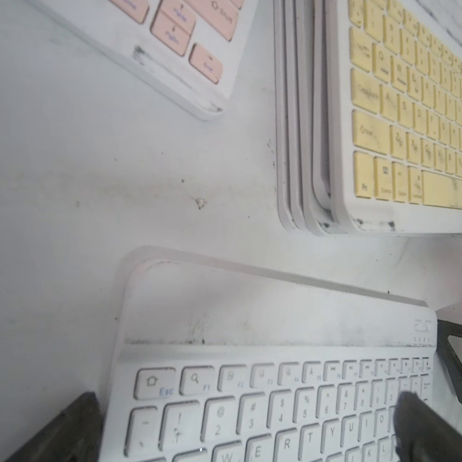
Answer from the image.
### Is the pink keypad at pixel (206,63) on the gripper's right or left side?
Left.

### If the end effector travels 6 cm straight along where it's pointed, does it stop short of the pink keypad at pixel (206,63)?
Yes.

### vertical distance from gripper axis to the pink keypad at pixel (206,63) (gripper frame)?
9.3 cm up.

